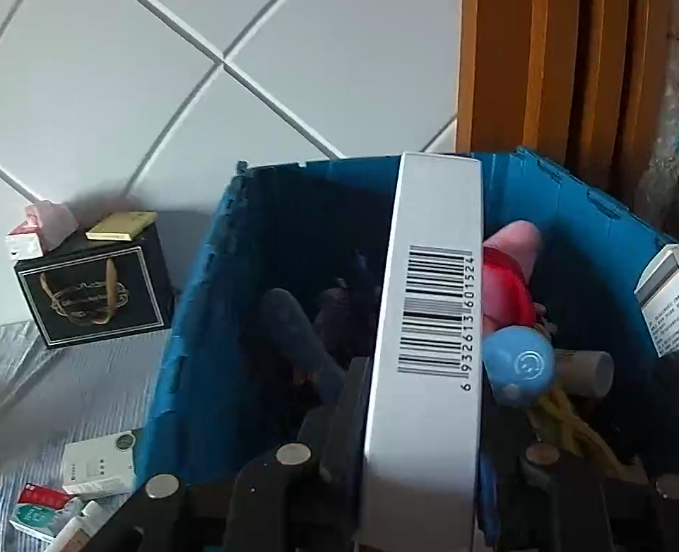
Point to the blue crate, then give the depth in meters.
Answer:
(189,348), 0.235 meters

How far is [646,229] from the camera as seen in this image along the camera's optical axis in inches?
12.79

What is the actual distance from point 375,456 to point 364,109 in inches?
30.86

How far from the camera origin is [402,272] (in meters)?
0.101

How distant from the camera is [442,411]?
86 millimetres

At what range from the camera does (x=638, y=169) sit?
2.675ft

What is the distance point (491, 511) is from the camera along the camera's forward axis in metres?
0.071

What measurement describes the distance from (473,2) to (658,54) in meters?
0.474

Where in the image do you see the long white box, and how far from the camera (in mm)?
(424,348), 92 mm

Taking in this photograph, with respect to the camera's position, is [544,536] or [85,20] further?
[85,20]

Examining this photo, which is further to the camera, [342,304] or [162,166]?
[162,166]

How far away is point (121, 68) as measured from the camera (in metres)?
0.643

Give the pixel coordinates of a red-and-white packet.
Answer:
[42,511]

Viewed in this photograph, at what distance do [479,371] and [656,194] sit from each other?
106.7 centimetres

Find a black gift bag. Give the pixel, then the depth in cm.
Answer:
[93, 288], 68.1 cm

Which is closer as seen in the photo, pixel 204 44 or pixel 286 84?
pixel 204 44

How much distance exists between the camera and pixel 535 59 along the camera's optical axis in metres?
0.663

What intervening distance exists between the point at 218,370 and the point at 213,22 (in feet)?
2.105

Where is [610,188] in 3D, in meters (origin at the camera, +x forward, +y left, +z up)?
(0.855, -0.625, 0.205)

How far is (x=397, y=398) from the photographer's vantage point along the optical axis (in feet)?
0.288

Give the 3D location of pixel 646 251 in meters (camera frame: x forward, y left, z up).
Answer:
(0.327, -0.280, 0.021)
